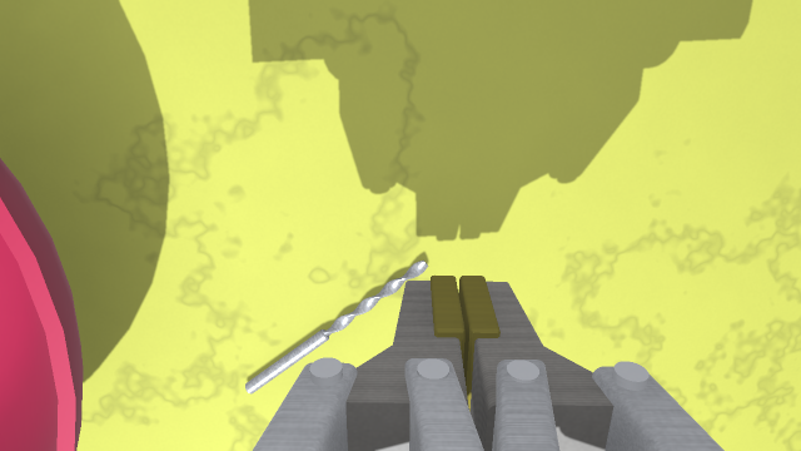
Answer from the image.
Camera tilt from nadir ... 15°
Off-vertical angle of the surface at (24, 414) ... 45°
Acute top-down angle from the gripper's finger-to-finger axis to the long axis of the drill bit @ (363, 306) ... 36°
